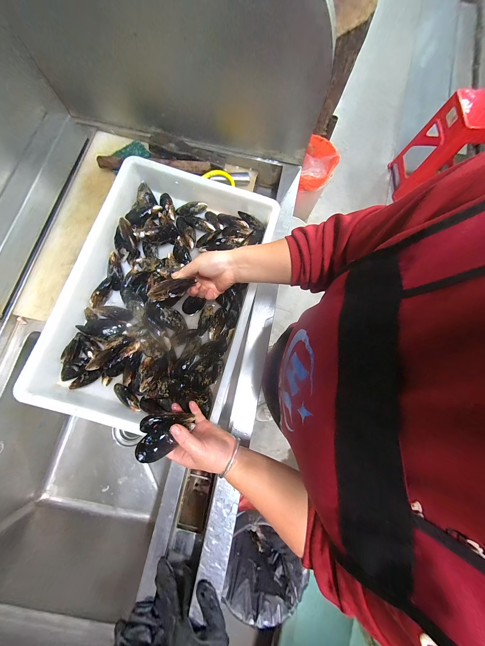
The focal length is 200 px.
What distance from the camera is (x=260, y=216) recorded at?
0.518 metres

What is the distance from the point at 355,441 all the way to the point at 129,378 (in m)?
0.432

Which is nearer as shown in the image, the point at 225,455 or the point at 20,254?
the point at 225,455

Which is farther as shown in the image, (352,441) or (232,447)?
(232,447)

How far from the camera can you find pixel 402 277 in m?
0.171

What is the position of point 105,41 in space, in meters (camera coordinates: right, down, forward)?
(-0.281, -0.578, 0.418)

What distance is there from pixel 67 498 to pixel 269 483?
72.8 cm

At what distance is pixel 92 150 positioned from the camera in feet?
1.890

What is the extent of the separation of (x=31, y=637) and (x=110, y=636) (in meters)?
0.131

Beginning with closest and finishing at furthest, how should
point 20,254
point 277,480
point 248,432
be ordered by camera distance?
point 277,480, point 248,432, point 20,254

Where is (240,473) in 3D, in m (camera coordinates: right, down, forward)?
(-0.003, 0.230, 0.311)

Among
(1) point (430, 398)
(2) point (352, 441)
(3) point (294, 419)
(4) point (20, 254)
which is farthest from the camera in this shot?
(4) point (20, 254)

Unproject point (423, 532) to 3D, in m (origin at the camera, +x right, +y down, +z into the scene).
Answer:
(0.117, 0.136, 0.132)

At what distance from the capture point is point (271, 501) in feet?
0.955

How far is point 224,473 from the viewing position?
317 mm

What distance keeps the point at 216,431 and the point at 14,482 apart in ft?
2.246

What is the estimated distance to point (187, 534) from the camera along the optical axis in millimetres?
455

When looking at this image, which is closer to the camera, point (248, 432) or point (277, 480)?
point (277, 480)

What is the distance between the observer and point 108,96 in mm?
524

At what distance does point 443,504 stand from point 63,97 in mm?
1017

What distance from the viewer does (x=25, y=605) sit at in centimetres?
39.1

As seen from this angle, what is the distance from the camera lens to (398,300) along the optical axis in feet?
0.567

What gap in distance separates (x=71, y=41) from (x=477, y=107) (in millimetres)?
2143
